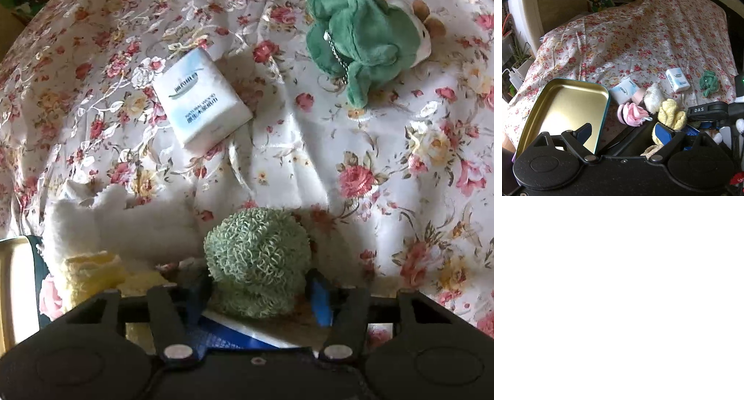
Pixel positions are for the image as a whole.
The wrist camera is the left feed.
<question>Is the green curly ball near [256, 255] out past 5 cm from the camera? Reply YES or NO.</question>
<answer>YES</answer>
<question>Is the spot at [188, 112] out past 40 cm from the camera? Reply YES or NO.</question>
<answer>NO</answer>
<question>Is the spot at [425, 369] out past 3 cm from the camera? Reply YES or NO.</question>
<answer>YES</answer>
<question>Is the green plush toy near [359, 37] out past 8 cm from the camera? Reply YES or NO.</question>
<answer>YES</answer>
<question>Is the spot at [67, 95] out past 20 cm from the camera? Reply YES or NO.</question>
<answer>YES</answer>
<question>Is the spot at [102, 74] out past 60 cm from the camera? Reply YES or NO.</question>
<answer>NO</answer>
